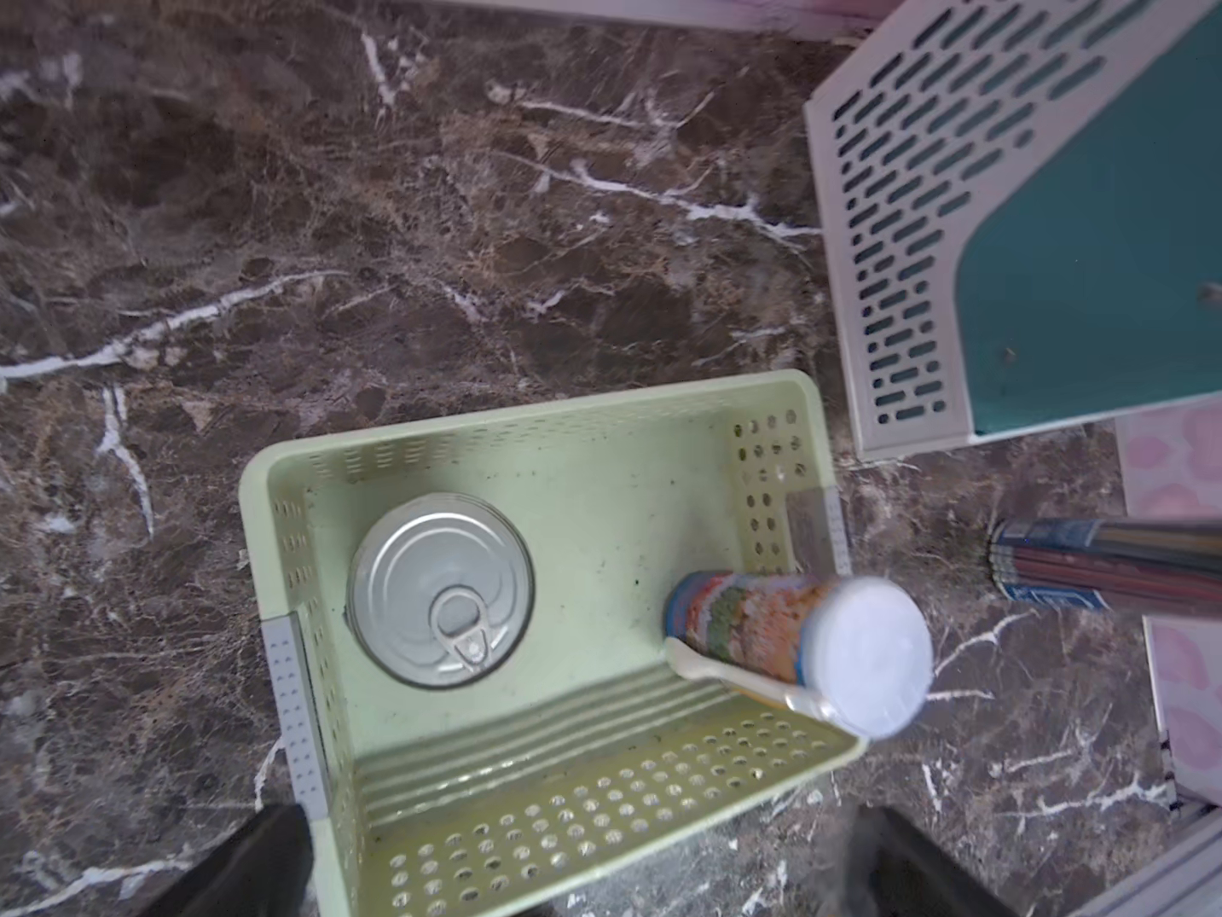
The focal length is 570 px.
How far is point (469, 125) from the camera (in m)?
0.35
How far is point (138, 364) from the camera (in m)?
0.29
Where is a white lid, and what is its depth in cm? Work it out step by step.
Position in the image: (865, 655)
Edges: (822, 607), (923, 704)
Size in the image = √((923 − 822)² + (704 − 607)²) = 140 px
Actual size ≈ 6.4 cm
Distance = focal length × actual size / size in the image = 570 × 6.4 / 140 = 26.1 cm
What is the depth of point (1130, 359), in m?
0.27
